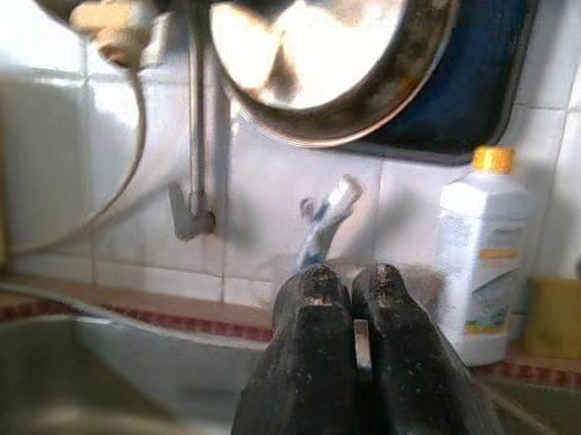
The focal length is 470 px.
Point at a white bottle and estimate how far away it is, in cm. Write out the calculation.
Location: (484, 206)
Endpoints: (437, 252), (520, 260)
Span in pixels = sqrt((520 - 437)^2 + (260 - 252)^2) = 83 px
Actual span ≈ 8.0 cm
Distance from the camera = focal length * actual span / span in pixels = 470 * 8.0 / 83 = 45.3 cm
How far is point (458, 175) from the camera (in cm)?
52.0
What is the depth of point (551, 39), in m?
0.47
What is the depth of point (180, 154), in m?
0.57
